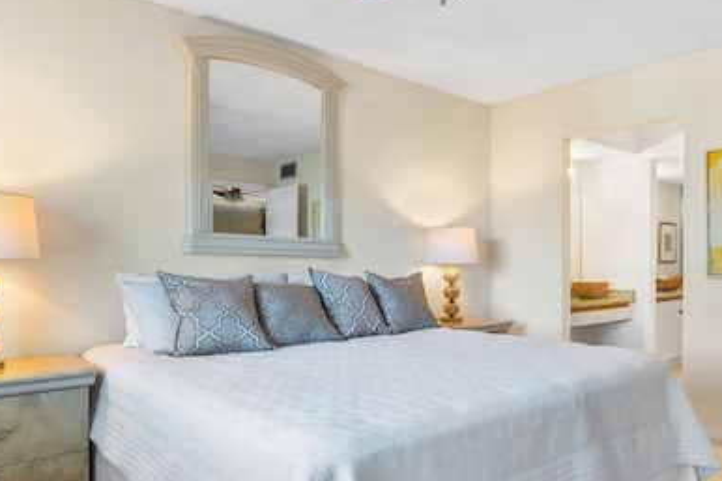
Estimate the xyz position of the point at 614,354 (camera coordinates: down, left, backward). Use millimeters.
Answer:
(477, -1060, -2217)

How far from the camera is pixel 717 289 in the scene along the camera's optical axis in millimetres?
3273

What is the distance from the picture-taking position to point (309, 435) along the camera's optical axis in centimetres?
132

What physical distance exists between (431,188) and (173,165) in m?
1.94

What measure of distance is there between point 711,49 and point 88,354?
386 centimetres

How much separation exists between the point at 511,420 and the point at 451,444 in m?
0.25

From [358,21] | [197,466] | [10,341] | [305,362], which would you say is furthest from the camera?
[358,21]

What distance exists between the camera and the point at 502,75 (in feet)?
13.2

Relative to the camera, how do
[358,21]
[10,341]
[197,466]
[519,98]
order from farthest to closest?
[519,98] > [358,21] > [10,341] > [197,466]

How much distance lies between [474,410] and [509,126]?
3.55 m

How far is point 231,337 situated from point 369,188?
1.79m

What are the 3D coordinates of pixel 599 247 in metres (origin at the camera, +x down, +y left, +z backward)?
(0.08, -2.61, -5.86)

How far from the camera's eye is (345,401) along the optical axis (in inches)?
63.6

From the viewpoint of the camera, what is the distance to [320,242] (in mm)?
3634

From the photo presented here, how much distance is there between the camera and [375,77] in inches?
159

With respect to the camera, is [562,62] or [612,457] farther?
[562,62]

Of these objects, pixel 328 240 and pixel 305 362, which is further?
pixel 328 240

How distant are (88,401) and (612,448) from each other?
2020mm

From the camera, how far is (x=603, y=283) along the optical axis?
549 centimetres

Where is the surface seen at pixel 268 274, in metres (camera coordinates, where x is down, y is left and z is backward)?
(0.20, 0.52, -3.29)

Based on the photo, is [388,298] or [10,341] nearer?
[10,341]

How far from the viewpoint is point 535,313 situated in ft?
14.2

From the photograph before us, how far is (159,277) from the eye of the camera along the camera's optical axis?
2711mm
